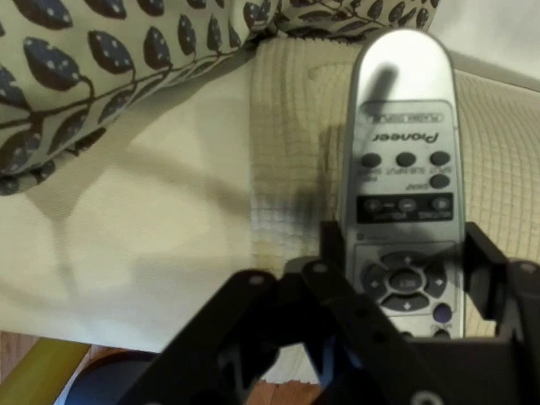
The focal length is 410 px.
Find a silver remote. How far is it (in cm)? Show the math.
Pixel: (406, 180)
Opposite edges: (344, 183), (463, 184)
Size in pixels = √((463 − 344)² + (184 − 183)²) = 119 px
Physical size ≈ 4.3 cm
Depth = focal length × physical size / size in pixels = 410 × 4.3 / 119 = 14.8 cm
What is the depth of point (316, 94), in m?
0.239
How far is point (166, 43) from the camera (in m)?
0.178
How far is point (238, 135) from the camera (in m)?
0.220
